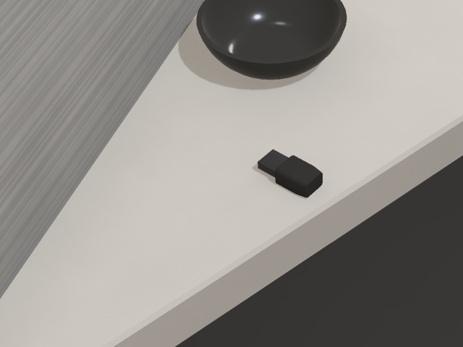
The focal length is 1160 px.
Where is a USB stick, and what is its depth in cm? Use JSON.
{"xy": [291, 173], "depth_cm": 55.8}
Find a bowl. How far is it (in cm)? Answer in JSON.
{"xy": [271, 34], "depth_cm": 65.0}
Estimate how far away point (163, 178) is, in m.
0.574
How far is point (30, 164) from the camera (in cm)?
51.8
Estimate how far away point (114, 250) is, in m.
0.539
